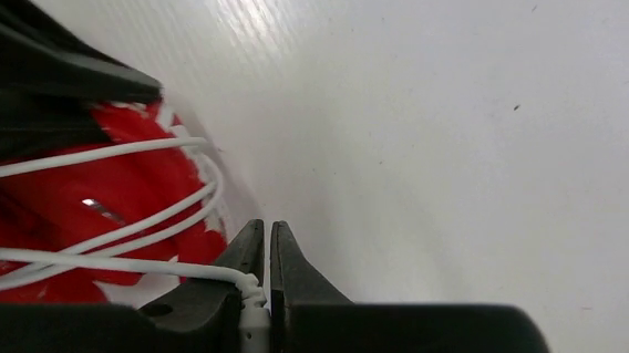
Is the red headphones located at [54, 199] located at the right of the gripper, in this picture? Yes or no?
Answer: no
